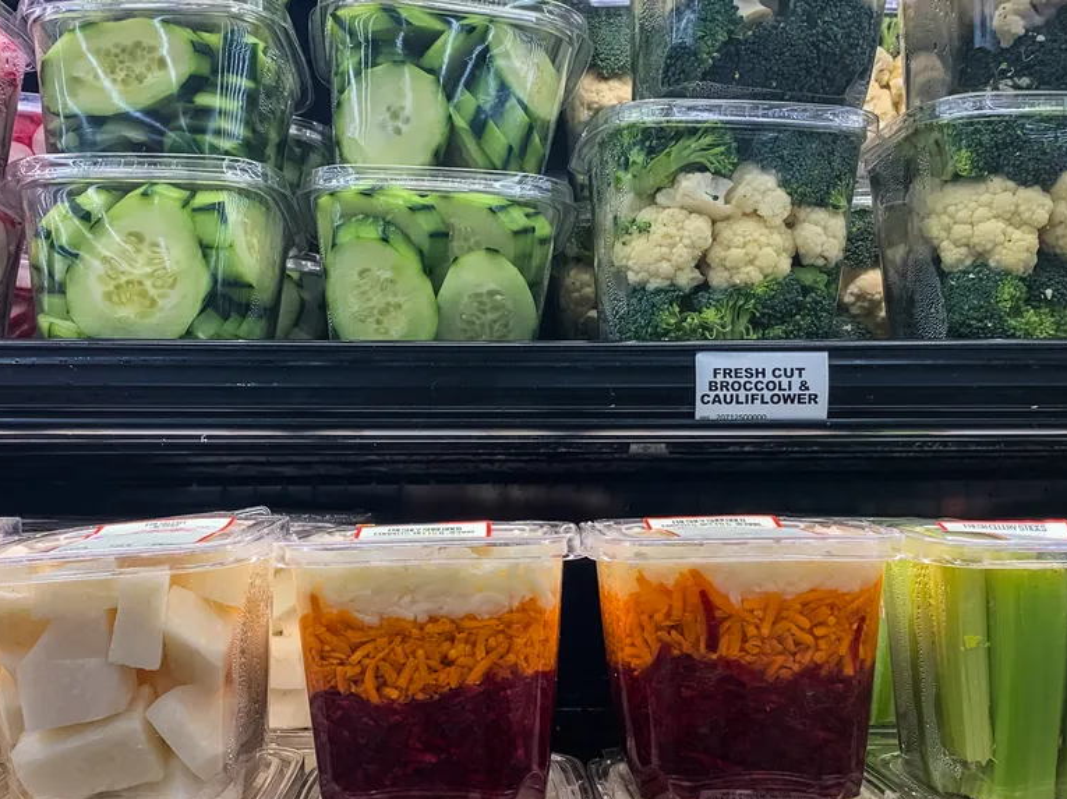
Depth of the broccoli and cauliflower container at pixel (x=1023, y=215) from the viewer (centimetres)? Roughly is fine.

Its depth is about 47 cm.

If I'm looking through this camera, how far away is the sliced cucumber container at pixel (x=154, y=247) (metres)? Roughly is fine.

The sliced cucumber container at pixel (x=154, y=247) sits about 0.47 m away.

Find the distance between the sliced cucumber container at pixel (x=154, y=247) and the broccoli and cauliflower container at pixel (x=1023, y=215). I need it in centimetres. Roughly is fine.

About 35 cm, straight-line.

